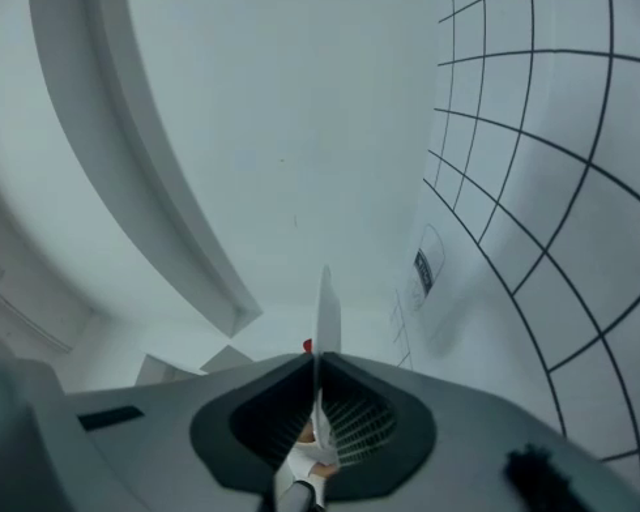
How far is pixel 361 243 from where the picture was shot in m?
0.538

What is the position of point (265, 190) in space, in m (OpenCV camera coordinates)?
(-0.126, -0.153, 0.437)

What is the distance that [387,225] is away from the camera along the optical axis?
482 millimetres

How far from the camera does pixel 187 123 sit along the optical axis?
1.048 ft

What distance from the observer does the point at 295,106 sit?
0.984 ft

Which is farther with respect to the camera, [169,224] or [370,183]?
[169,224]

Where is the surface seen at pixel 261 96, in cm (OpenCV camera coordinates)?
(-10.5, -28.6, 28.7)

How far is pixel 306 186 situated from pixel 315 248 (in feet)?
0.654

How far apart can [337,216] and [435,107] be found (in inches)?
12.11

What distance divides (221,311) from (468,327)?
2.853 feet

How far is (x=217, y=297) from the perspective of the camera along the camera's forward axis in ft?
2.531

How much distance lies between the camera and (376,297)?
2.418 ft

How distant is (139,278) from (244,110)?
617mm

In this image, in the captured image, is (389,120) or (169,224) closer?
(389,120)

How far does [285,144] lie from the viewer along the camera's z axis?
1.163ft

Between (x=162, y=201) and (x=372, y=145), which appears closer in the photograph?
(x=372, y=145)

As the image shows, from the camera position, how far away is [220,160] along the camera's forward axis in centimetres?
38.4
